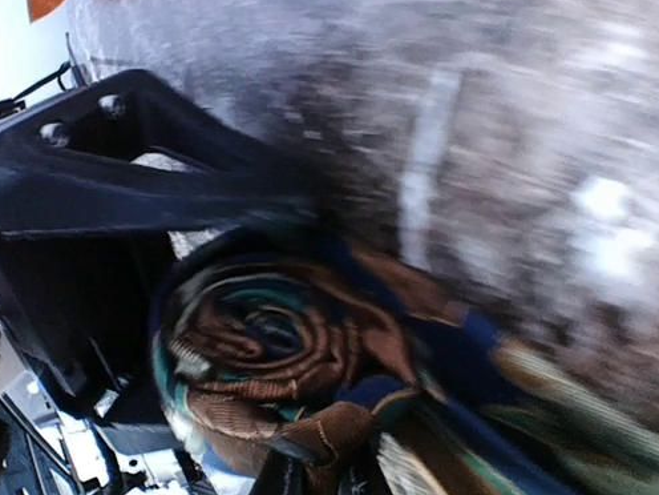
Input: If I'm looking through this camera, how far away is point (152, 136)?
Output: The depth is 11.7 centimetres.
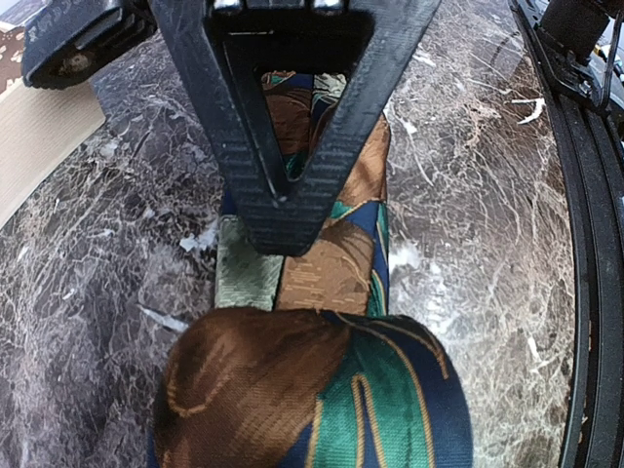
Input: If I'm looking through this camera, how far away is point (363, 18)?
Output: The depth is 6.0 centimetres.
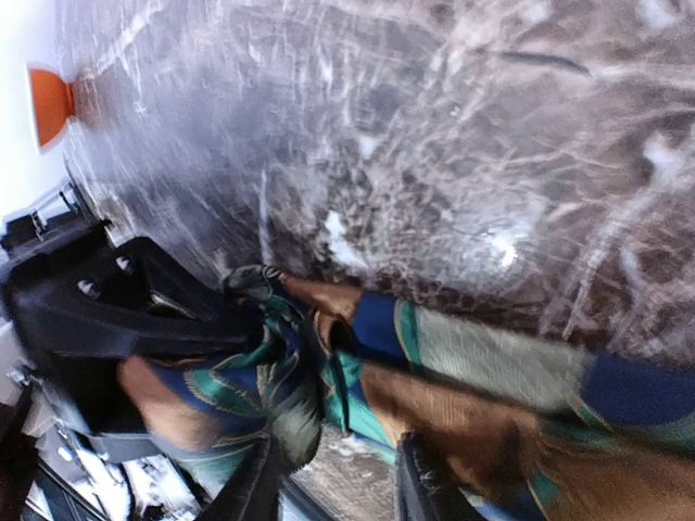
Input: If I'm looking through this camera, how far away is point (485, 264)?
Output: The depth is 7.1 centimetres.
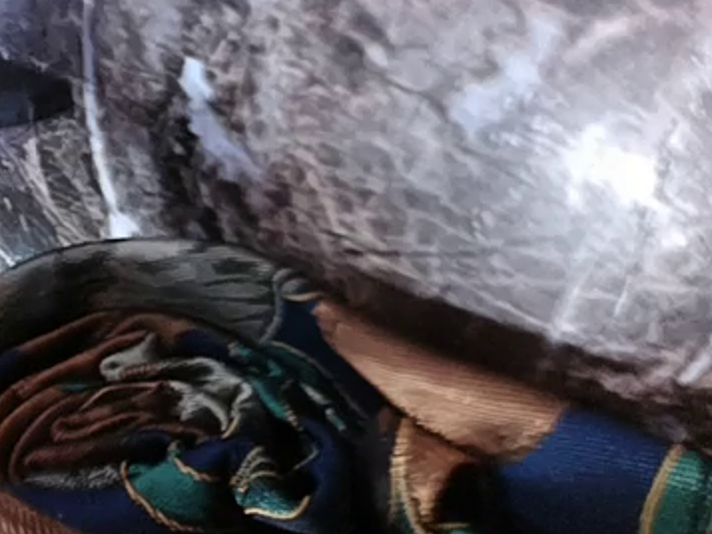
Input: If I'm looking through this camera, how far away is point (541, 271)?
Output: The depth is 6.5 centimetres.
